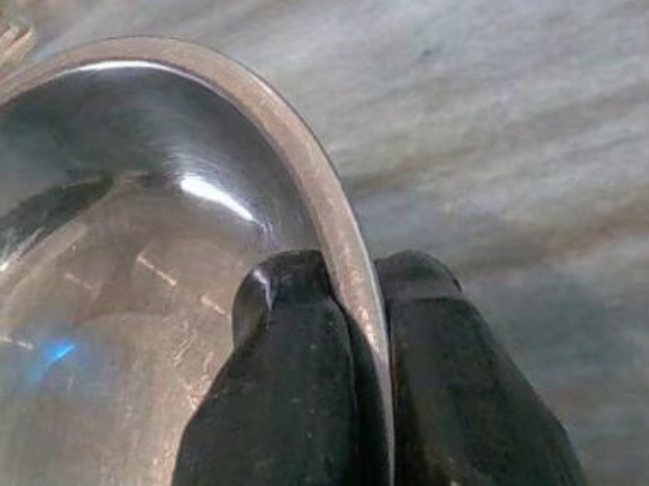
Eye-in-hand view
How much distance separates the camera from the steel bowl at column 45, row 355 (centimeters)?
15.9 centimeters.
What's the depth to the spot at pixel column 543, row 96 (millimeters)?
135 millimeters.
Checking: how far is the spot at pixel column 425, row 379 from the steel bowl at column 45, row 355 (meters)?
0.119 meters.
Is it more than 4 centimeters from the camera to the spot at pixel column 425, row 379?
Yep.
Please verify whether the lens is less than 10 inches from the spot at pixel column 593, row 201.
Yep.
